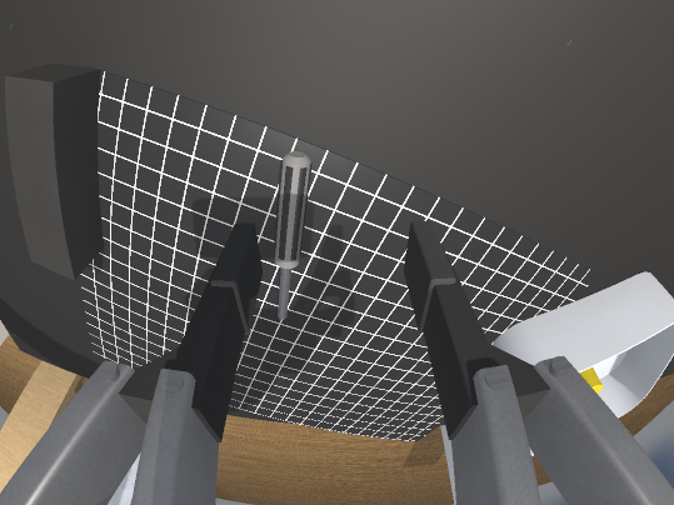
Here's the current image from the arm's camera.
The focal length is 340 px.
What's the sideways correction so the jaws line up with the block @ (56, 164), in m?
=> 0.162 to the left
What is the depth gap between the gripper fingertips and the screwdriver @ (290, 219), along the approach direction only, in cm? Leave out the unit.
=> 8.4
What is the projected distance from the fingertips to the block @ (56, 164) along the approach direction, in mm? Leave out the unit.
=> 61
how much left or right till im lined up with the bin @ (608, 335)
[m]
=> 0.237 to the right
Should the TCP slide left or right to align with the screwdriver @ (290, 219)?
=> left
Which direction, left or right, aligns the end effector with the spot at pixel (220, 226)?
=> left
